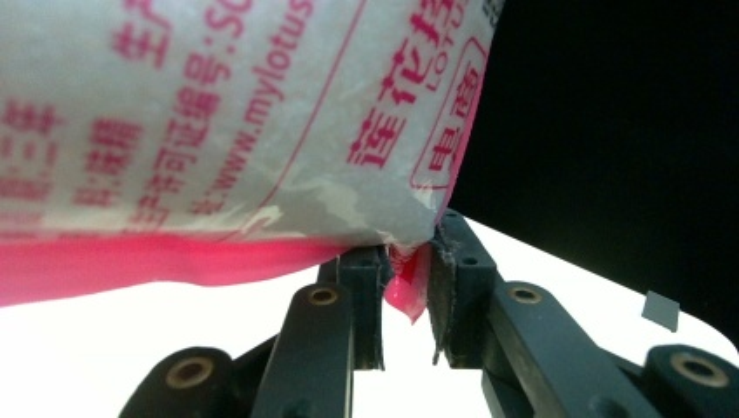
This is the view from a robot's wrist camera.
Point (161, 378) lies at roughly 5 cm from the camera.
The printed bag at (218, 112) lies at roughly 5 cm from the camera.
Point (471, 279) lies at roughly 7 cm from the camera.
Point (314, 82) lies at roughly 5 cm from the camera.
Point (433, 134) lies at roughly 7 cm from the camera.
Point (239, 321) lies at roughly 19 cm from the camera.
